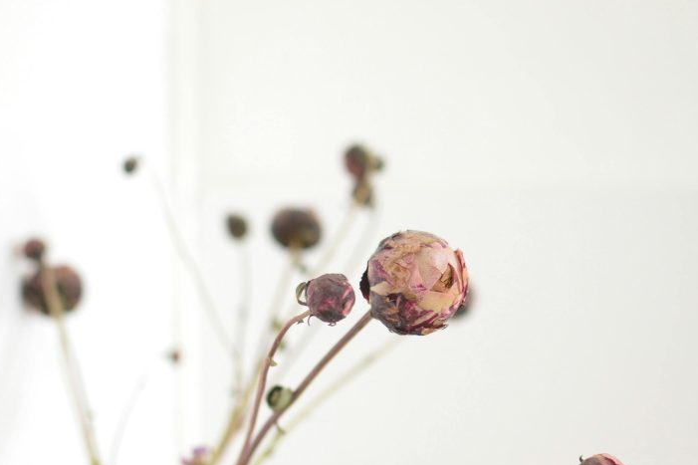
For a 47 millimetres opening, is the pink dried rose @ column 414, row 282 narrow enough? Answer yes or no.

yes

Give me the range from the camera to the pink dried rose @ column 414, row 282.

48.5 centimetres

